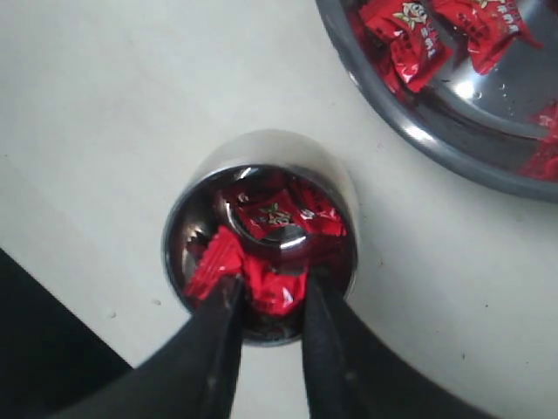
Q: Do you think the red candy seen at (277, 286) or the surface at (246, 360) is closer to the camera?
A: Of the red candy seen at (277, 286) and the surface at (246, 360), the one in front from the camera's view is the red candy seen at (277, 286).
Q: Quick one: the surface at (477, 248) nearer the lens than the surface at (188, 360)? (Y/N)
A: N.
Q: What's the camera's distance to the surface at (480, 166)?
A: From the lens, the surface at (480, 166) is about 172 millimetres away.
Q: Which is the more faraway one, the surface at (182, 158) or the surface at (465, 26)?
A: Of the surface at (182, 158) and the surface at (465, 26), the more distant from the viewpoint is the surface at (182, 158).
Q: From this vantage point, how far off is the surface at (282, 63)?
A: The camera sees the surface at (282, 63) at a depth of 203 millimetres.
